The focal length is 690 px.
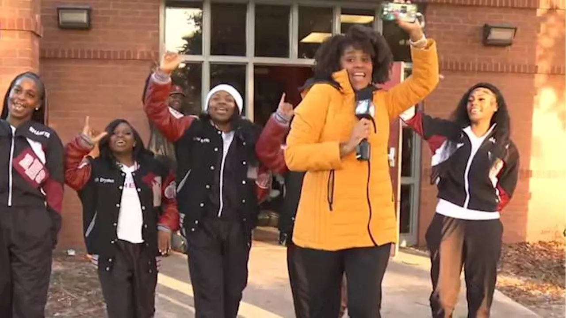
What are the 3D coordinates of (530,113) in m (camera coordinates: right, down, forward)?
(3.26, -0.60, 9.03)

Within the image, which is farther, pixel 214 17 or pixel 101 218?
pixel 214 17

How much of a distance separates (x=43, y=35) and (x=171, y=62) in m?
4.57

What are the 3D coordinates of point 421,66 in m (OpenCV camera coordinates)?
(0.69, -0.46, 3.41)

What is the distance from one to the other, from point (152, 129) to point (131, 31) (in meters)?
1.22

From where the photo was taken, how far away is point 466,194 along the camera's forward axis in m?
4.61

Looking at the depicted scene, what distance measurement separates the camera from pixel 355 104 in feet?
10.8

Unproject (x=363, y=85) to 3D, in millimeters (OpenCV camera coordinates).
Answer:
(393, -360, 3357)

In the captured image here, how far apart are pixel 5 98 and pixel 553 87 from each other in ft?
23.8

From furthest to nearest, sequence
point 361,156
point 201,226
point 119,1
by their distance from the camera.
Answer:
1. point 119,1
2. point 201,226
3. point 361,156

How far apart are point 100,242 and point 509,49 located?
6417mm

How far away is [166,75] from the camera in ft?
13.3

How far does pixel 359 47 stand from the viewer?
3342mm

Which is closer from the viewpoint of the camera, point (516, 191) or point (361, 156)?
point (361, 156)

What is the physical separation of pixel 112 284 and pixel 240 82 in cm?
464

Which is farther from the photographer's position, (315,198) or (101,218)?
(101,218)

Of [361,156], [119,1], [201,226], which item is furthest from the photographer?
[119,1]

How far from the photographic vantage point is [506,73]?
891cm

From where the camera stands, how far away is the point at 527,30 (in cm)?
895

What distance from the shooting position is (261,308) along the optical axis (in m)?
5.95

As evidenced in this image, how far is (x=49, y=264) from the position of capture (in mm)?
4145

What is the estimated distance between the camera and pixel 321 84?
3.34 metres

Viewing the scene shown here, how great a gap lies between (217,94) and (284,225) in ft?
3.26
